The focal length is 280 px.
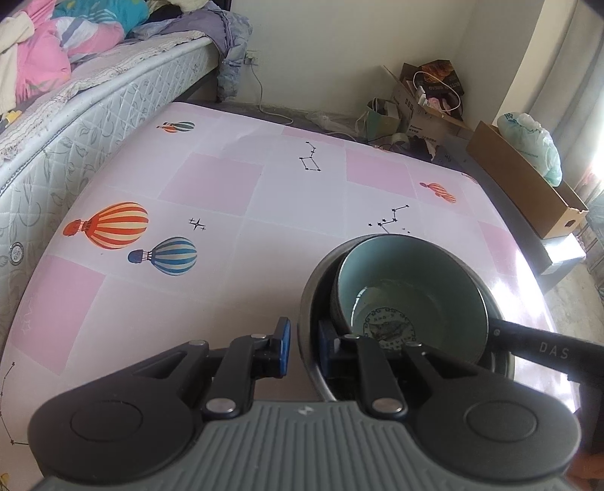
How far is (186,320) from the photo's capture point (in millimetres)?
193

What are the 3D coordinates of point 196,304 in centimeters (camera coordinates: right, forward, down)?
(-8.2, 20.3, 3.5)

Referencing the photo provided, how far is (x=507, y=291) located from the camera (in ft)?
0.912

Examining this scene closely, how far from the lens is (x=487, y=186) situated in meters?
0.679

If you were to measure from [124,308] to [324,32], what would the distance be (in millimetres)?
1651

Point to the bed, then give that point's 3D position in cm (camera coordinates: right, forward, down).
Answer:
[94,125], at (-49.9, 47.6, -31.7)

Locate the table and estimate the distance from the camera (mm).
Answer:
[227,196], 284 mm

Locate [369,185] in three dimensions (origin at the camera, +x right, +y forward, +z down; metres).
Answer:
(0.084, 0.348, -0.094)

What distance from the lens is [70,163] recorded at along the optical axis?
16.99 inches

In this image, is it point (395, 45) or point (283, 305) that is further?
point (395, 45)

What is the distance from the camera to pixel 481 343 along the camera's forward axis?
0.148m

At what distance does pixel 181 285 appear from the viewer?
21.0 centimetres

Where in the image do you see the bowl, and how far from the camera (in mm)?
(412,280), 199 mm

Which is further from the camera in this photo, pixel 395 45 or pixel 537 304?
pixel 395 45

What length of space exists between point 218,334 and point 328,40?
1.646 m

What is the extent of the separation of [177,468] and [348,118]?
5.841 feet

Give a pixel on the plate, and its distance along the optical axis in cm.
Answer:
[307,302], 15.5 cm

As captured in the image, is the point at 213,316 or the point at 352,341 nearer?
the point at 352,341

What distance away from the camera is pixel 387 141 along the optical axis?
1.295m

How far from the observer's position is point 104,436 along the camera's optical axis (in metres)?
0.040

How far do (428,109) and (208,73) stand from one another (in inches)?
43.36
